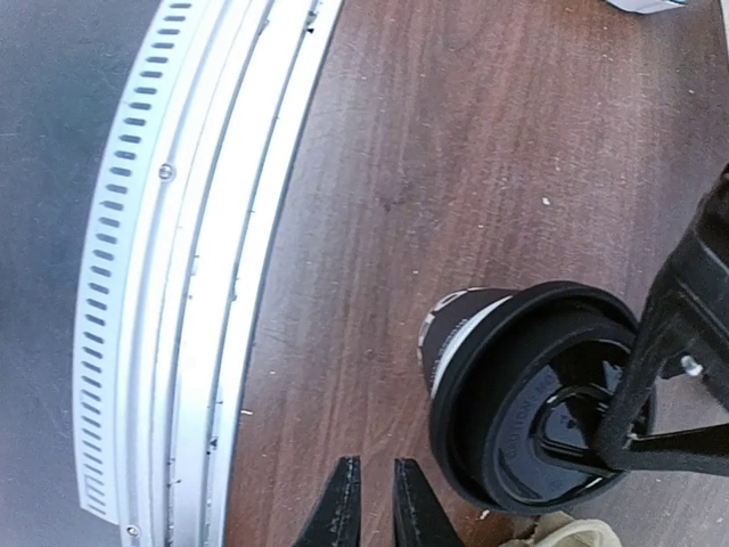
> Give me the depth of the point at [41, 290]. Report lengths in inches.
8.1
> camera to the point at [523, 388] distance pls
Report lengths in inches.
3.9
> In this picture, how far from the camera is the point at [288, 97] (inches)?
8.3
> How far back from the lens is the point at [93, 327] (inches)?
8.3
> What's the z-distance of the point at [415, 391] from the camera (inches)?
8.9
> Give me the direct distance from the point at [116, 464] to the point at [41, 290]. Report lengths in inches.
5.4
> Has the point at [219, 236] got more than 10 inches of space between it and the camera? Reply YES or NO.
NO.
